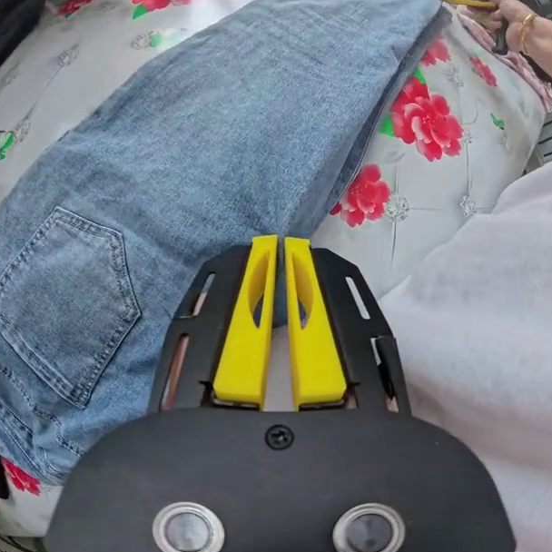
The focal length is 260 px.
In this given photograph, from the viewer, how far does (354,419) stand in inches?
2.14

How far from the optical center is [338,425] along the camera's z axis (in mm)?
54

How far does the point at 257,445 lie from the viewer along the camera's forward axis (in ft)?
0.167

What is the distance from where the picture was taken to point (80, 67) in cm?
20.4

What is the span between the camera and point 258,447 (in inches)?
1.99

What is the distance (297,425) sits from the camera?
54 millimetres
